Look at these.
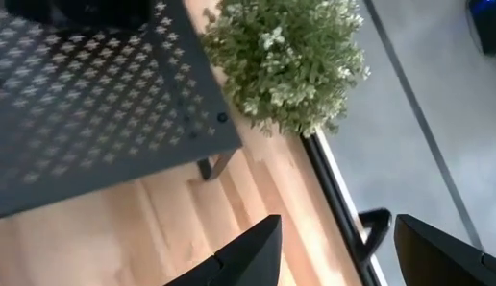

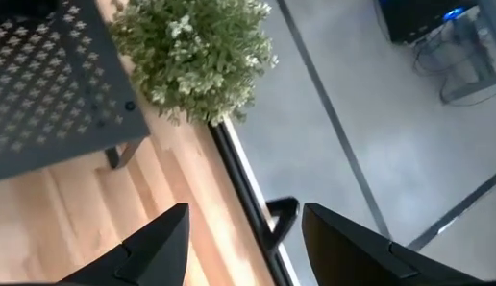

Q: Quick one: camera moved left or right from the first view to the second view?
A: right
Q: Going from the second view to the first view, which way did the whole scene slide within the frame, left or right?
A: right
